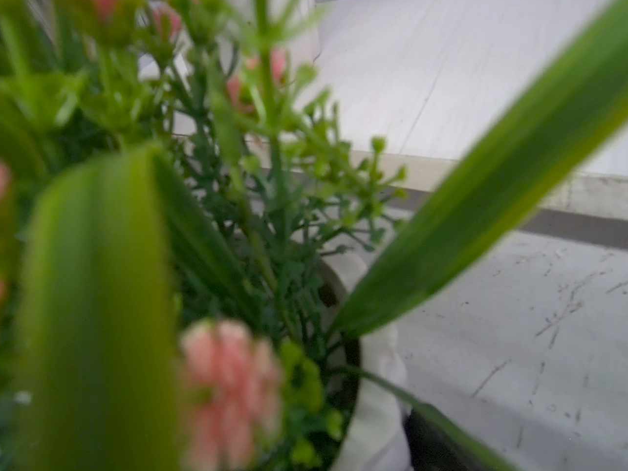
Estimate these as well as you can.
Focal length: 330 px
[request] Which is at a greater distance from the camera, the spot at pixel (454, 135) or the spot at pixel (442, 94)? Tell me briefly.
[reply] The farther one is the spot at pixel (442, 94).
[request] Which is at a greater distance from the camera, the spot at pixel (408, 92) or the spot at pixel (613, 470)? Tell me briefly.
[reply] The farther one is the spot at pixel (408, 92).
[request] Which is at a greater distance from the camera, the spot at pixel (521, 244) or the spot at pixel (421, 142)? Tell me briefly.
[reply] The farther one is the spot at pixel (521, 244).
[request] Is the spot at pixel (625, 370) less than 9 cm from the camera? Write 1 for yes and 0 for no.
[reply] 0
